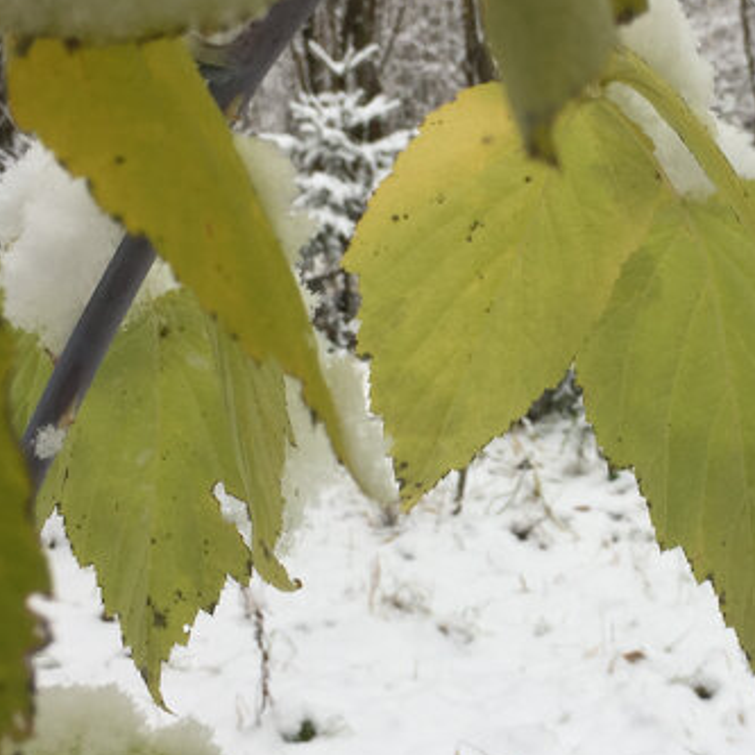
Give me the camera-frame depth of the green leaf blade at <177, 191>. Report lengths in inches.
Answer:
8.9 inches
